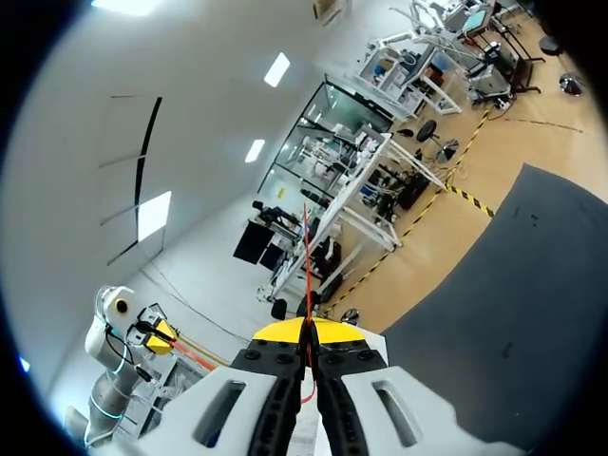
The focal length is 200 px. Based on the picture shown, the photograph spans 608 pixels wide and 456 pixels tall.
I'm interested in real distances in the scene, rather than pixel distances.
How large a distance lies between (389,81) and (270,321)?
16.081 ft

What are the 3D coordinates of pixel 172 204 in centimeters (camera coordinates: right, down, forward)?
(-206.6, -42.1, 250.4)

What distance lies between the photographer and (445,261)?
3.863 feet

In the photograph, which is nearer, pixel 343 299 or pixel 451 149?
pixel 451 149

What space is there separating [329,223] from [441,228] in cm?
101.0

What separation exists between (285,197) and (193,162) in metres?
3.004

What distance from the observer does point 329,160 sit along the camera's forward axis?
2786mm

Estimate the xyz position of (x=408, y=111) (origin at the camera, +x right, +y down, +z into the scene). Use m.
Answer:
(1.993, -2.437, 3.143)

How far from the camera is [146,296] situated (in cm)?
198.1

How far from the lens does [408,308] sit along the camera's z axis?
129.2cm

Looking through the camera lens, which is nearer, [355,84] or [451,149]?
[451,149]

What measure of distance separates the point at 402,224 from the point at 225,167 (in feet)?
10.704

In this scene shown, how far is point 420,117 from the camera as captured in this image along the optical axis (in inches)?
115.08

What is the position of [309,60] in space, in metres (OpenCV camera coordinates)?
(0.002, -3.867, 3.266)

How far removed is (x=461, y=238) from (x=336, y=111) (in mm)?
5160

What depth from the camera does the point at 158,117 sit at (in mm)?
1342

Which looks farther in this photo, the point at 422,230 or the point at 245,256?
the point at 245,256

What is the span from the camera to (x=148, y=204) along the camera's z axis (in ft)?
5.962

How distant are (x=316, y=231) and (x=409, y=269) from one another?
97.6 centimetres

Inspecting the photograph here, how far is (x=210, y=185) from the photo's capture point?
3.368 m

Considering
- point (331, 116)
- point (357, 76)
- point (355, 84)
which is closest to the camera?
point (357, 76)

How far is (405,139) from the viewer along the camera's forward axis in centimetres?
330.8

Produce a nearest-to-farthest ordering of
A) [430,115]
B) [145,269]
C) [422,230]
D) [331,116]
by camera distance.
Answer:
[422,230]
[145,269]
[430,115]
[331,116]
